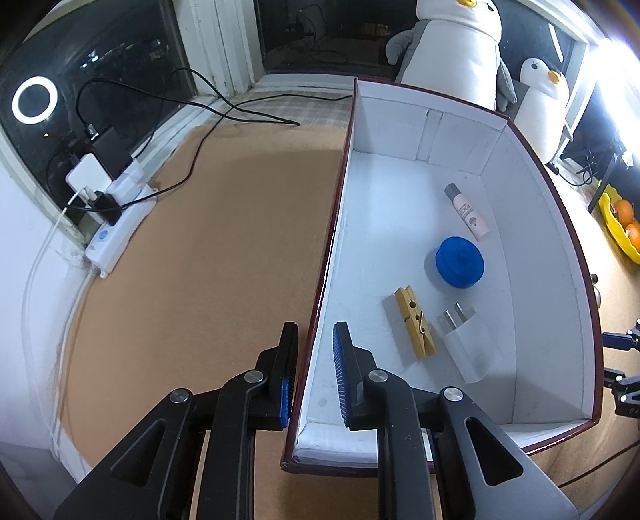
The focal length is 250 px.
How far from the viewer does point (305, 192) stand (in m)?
0.258

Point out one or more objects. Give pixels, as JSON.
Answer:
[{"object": "box", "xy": [331, 240]}]

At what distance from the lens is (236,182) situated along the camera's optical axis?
10.75 inches

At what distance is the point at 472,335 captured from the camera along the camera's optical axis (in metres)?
0.155

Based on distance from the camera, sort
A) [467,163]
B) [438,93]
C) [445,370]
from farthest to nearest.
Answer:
[467,163] → [438,93] → [445,370]

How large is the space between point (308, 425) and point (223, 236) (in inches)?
7.42

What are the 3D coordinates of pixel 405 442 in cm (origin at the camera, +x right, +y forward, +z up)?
(2.2, 4.7, -4.4)

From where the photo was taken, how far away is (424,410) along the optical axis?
0.063m

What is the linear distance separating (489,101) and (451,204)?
0.209 meters

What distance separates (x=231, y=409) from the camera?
6.0 centimetres

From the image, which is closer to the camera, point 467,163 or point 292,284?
point 292,284

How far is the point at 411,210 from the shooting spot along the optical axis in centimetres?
24.0

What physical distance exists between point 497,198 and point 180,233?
37.1cm

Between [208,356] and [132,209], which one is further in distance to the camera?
[132,209]

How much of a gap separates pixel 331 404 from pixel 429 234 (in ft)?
0.589

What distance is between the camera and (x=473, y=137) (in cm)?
22.4

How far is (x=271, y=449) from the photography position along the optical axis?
0.473 ft

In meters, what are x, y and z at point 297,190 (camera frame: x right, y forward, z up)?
(-0.019, 0.259, 0.083)
